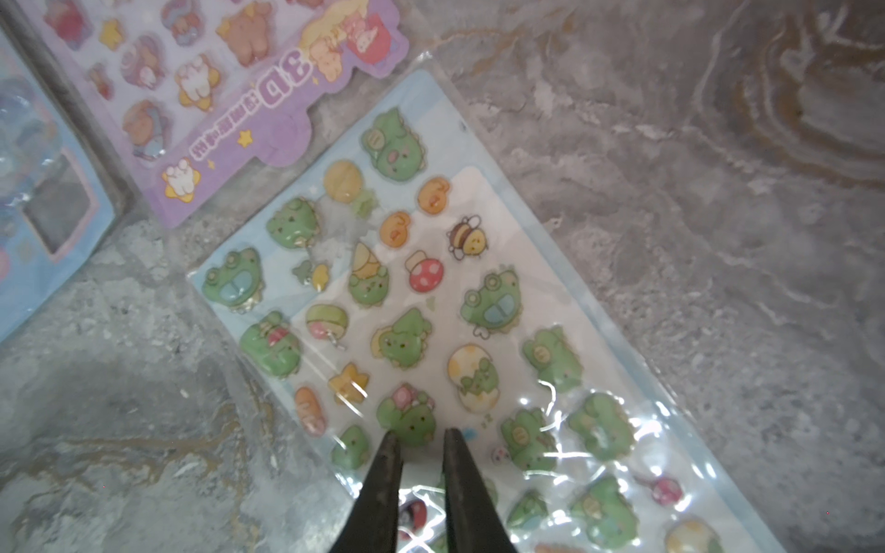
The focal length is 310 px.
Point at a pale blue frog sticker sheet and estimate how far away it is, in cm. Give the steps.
Location: (456, 327)
Opposite edges: (352, 493), (601, 308)
Apparent size = sqrt((601 - 352)^2 + (493 - 308)^2) = 310 px
Physical size ≈ 9.8 cm
Depth = focal length * physical size / apparent size = 310 * 9.8 / 310 = 9.8 cm
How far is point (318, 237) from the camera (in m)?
0.10
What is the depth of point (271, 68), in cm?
9.8
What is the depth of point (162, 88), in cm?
10.1
